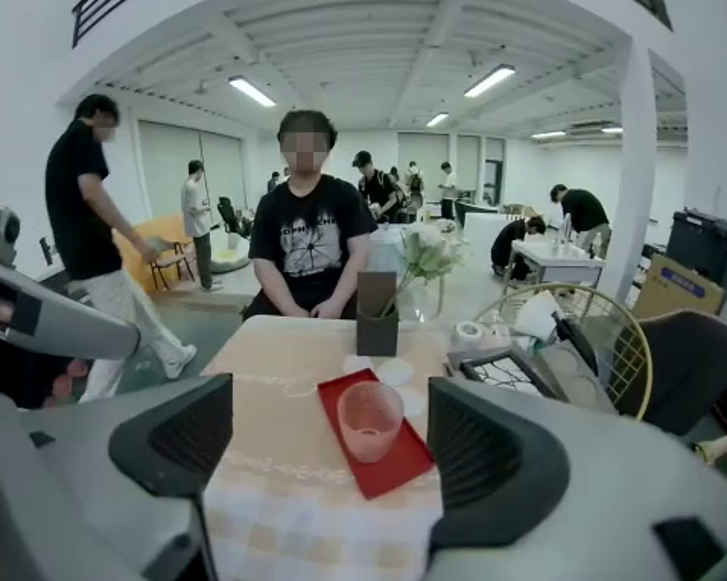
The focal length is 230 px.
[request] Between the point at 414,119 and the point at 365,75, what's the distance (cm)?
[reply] Just about 232.8 cm.
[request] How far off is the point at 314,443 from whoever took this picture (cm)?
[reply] The point at 314,443 sits about 29.8 cm away.
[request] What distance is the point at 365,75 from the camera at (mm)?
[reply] Somewhere near 2485 mm.
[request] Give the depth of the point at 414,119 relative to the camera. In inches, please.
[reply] About 172.2 in.
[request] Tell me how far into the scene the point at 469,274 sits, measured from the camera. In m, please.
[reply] Approximately 2.853 m.
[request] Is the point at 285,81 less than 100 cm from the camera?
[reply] no
